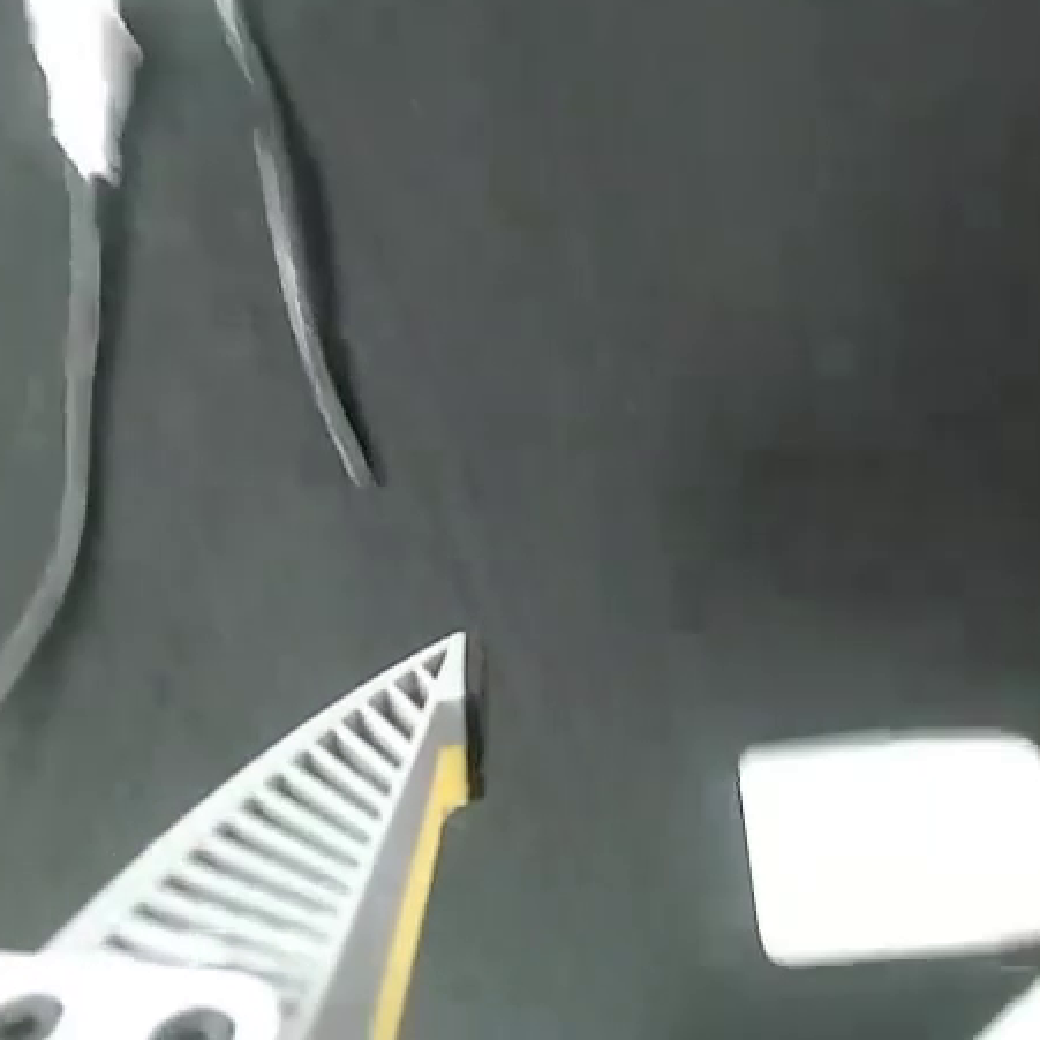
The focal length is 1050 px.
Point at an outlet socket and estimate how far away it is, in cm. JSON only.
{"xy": [902, 840], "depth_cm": 18.8}
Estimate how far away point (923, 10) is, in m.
0.21
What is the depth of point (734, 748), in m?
0.19
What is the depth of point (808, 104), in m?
0.21
